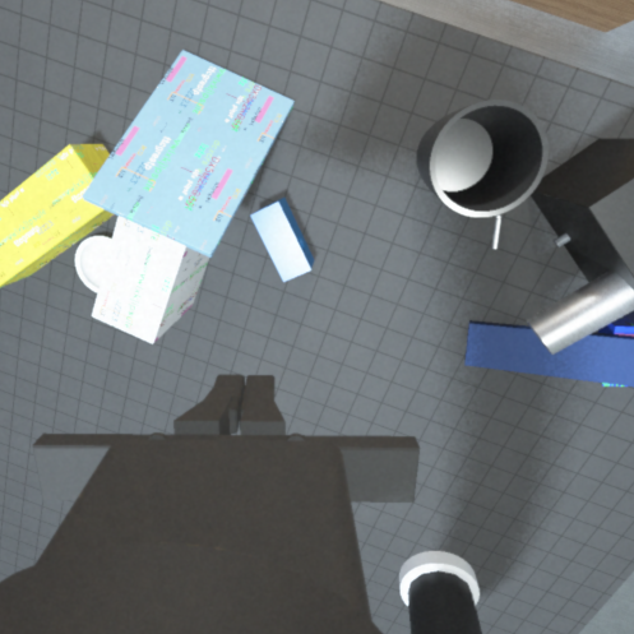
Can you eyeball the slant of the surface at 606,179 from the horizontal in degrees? 90 deg.
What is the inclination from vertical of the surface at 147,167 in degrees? 49 deg.
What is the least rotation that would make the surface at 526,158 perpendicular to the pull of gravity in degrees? 90 deg.
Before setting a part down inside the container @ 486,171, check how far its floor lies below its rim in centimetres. 10.4 cm.
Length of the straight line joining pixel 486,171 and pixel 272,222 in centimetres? 18.6 cm.
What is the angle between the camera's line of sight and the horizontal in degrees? 68 deg.
